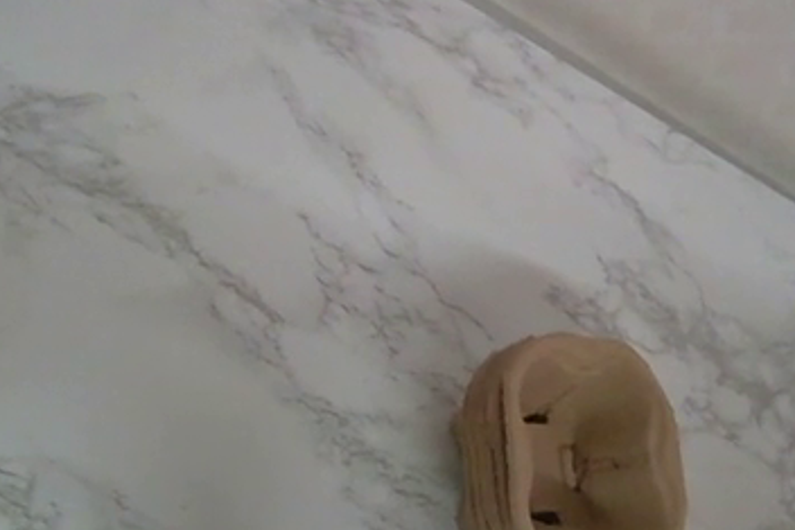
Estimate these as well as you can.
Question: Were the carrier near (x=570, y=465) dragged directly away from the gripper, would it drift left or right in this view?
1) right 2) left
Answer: 1) right

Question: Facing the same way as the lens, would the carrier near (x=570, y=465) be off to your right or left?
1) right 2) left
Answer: 1) right

